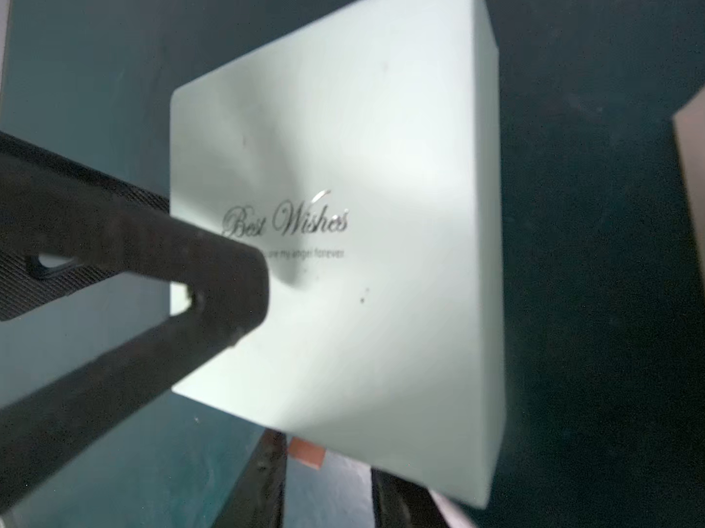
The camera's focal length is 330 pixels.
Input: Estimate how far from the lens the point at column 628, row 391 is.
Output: It's roughly 84 mm from the lens.
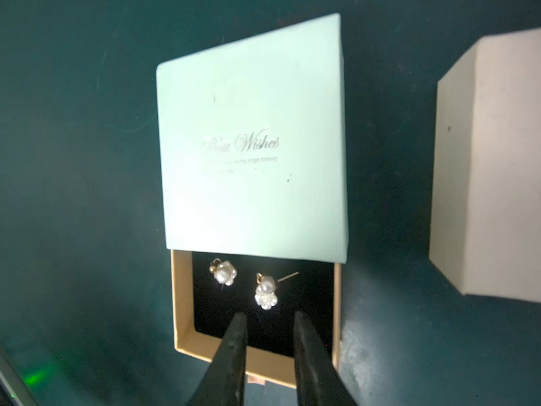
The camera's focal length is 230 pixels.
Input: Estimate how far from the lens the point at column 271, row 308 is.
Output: It's roughly 125 mm from the lens.
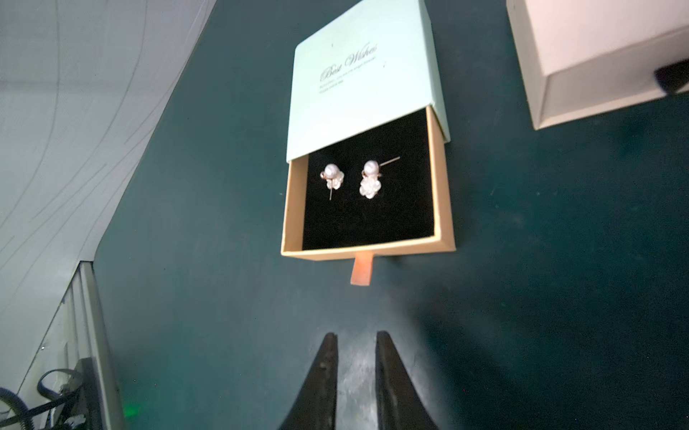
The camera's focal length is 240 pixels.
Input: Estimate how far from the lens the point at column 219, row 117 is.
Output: It's roughly 302 mm from the lens.
